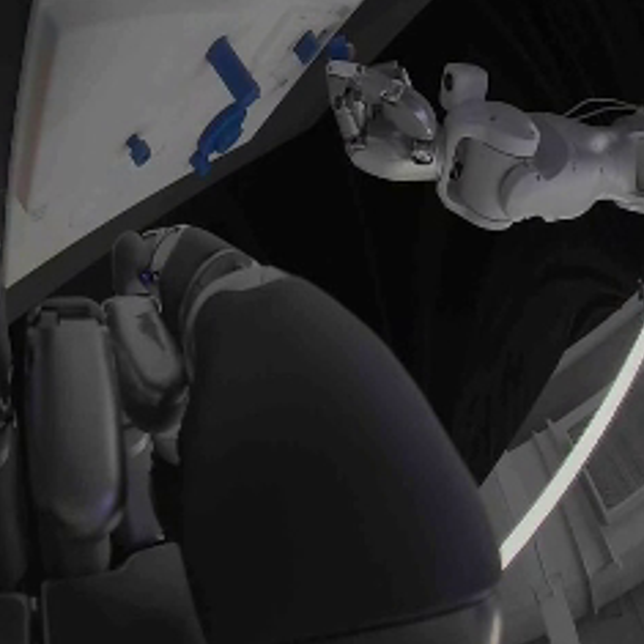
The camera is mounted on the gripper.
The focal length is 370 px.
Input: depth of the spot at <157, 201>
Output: Looks like 15.4 in.
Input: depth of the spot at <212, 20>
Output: Looks like 6.7 in.
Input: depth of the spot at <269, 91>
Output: Looks like 15.0 in.
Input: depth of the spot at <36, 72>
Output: Looks like 3.9 in.
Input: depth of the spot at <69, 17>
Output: Looks like 3.7 in.
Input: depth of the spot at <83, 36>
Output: Looks like 4.0 in.
